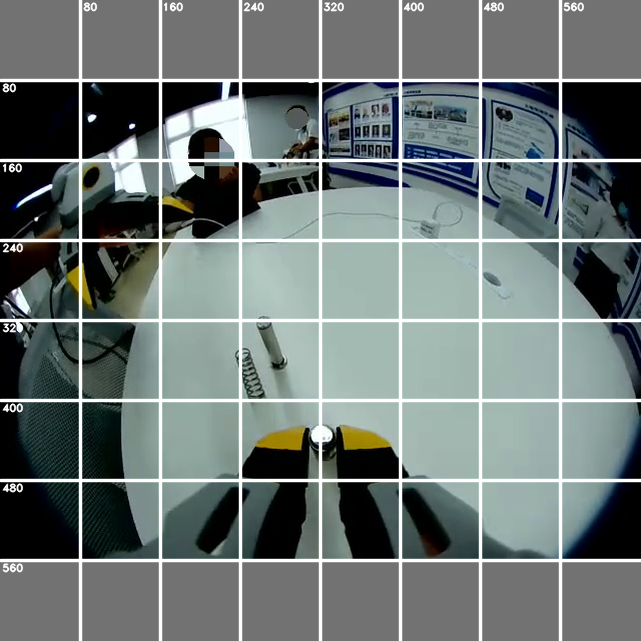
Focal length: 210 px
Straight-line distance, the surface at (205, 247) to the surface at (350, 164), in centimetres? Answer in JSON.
{"answer_cm": 379.3}
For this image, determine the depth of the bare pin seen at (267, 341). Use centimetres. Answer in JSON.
{"answer_cm": 16.4}
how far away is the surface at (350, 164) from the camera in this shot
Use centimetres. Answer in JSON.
{"answer_cm": 292.5}
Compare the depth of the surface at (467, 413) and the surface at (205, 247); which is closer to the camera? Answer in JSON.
{"answer": "surface at (467, 413)"}
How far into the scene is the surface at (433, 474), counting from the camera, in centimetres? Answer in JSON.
{"answer_cm": 11.9}
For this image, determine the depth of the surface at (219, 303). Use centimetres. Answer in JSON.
{"answer_cm": 26.2}
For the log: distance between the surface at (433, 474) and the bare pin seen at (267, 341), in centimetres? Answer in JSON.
{"answer_cm": 17.2}
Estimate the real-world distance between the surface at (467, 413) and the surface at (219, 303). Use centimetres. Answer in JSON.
{"answer_cm": 31.5}
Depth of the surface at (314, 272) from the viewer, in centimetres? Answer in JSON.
{"answer_cm": 29.5}
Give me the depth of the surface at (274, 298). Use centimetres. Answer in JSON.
{"answer_cm": 26.1}
